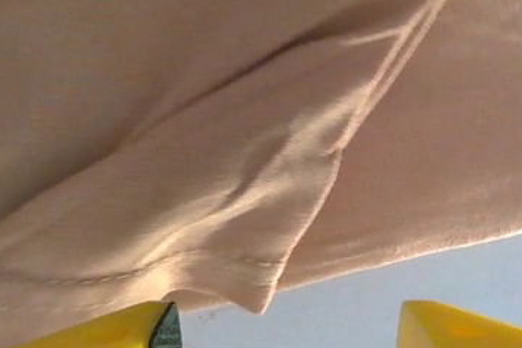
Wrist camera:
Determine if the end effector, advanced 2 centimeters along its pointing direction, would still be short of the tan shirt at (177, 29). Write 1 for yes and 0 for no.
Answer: 1
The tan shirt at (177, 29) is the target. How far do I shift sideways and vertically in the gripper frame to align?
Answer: left 2.2 centimeters, up 3.7 centimeters
